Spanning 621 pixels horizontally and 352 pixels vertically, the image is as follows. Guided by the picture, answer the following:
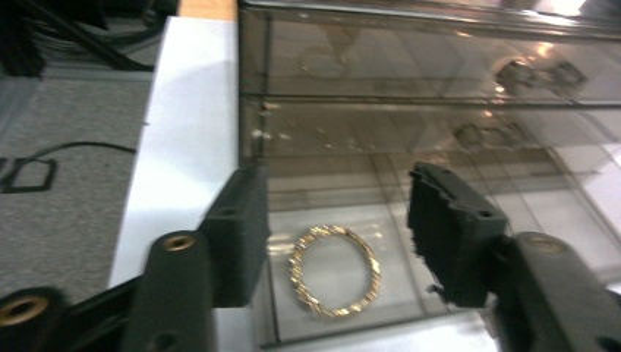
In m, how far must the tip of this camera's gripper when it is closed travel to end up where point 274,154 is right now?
0.04

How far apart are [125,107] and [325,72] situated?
1.09 m

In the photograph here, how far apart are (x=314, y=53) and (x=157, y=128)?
0.13 meters

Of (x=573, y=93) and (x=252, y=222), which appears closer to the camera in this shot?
(x=252, y=222)

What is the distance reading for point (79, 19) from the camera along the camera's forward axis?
1072 mm

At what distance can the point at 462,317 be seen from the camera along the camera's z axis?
0.15 metres

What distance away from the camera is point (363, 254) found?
0.16m

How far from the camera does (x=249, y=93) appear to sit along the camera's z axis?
0.11 meters

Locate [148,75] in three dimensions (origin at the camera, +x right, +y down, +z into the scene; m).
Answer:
(-0.566, -0.352, 1.104)

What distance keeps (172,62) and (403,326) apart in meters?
0.22

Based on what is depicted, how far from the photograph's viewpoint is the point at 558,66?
0.427ft

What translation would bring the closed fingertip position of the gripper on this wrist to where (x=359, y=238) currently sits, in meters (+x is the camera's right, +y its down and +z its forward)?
(0.015, 0.024, 0.050)

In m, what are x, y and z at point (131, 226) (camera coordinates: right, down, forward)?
(-0.087, 0.024, 0.153)

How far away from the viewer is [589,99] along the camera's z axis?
5.96 inches

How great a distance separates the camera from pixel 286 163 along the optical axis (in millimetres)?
186

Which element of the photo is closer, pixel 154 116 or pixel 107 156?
pixel 154 116

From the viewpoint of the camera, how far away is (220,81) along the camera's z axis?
0.23 meters

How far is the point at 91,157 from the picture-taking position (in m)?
0.88

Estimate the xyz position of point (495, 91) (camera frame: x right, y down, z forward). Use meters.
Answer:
(0.079, -0.036, 0.135)

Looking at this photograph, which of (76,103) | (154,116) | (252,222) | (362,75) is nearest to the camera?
(252,222)

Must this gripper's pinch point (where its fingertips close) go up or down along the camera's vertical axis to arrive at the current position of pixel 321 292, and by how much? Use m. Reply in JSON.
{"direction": "down", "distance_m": 0.046}

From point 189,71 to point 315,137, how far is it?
5.55 inches

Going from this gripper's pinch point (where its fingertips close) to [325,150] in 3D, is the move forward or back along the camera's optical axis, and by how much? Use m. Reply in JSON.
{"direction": "forward", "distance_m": 0.028}

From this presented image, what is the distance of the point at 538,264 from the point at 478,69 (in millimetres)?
88

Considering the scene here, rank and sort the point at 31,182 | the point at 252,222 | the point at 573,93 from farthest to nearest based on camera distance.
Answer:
1. the point at 31,182
2. the point at 573,93
3. the point at 252,222

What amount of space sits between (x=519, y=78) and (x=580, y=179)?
0.483 ft
